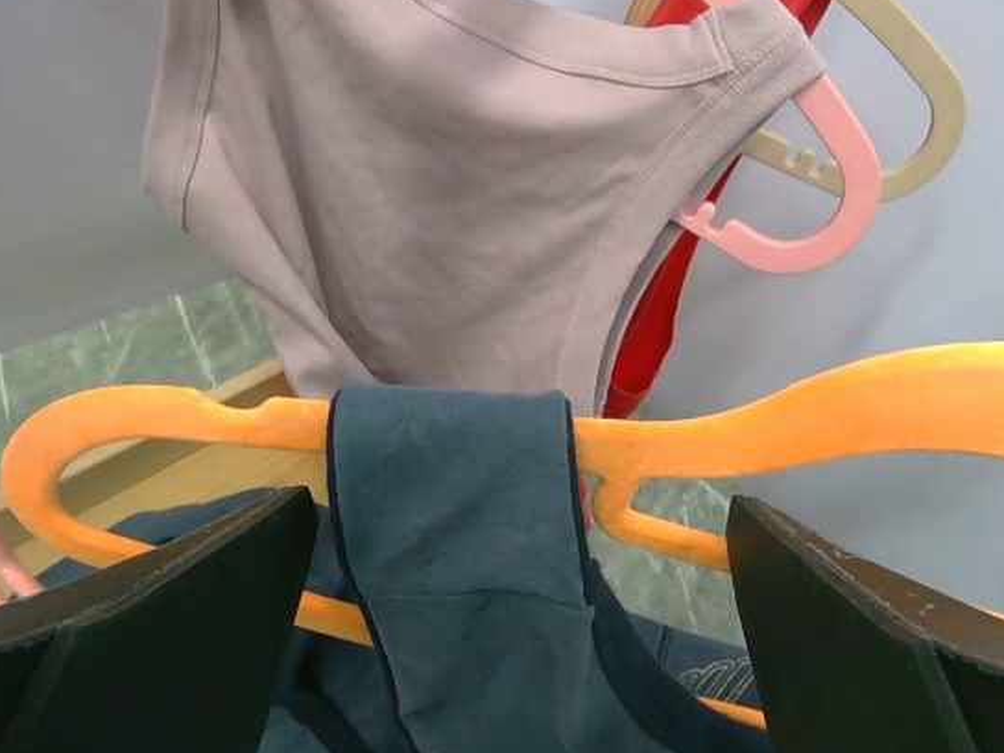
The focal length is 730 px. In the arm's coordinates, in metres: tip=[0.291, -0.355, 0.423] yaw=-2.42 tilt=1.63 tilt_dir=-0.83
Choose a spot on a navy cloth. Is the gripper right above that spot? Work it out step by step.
Navy cloth: pixel (519, 718)
Going straight down, the gripper lands at: (518, 509)
Offset right in the image ≈ 0.012 m
Offset up in the image ≈ -0.028 m
Image right, in the arm's axes = (cos(yaw), sin(yaw)) = (cos(-2.42), sin(-2.42)) = (-0.751, -0.661)
Image up, in the arm's axes = (-sin(yaw), cos(yaw)) = (0.661, -0.751)
Move = offset right * image right + offset up * image up = 0.012 * (-0.751, -0.661) + (-0.028) * (0.661, -0.751) = (-0.028, 0.013) m
Target = tip + move = (0.291, -0.355) + (-0.028, 0.013) = (0.263, -0.342) m
Distance to move = sqrt((-0.028)^2 + 0.013^2) = 0.031 m
Lined up (within 0.02 m)? 0.031 >= 0.02, so no
